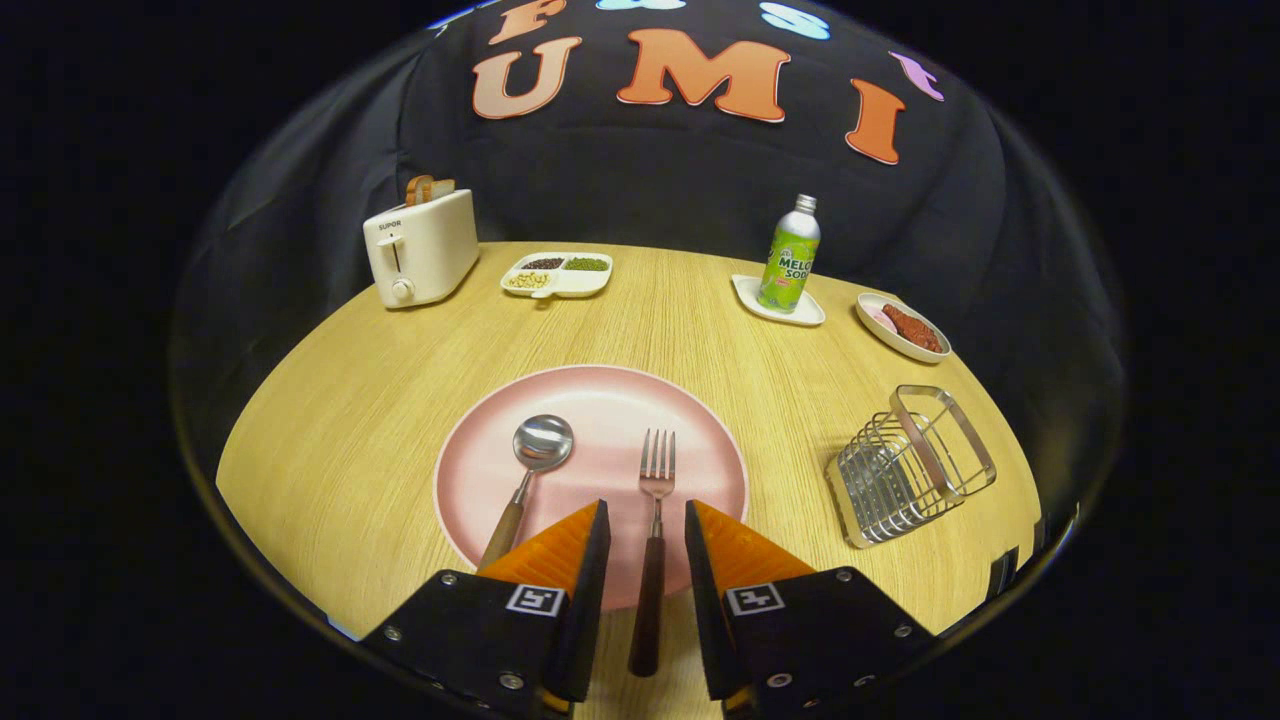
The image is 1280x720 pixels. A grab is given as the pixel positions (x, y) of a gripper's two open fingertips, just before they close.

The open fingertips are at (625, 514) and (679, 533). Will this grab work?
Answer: Yes

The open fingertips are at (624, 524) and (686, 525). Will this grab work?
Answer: Yes

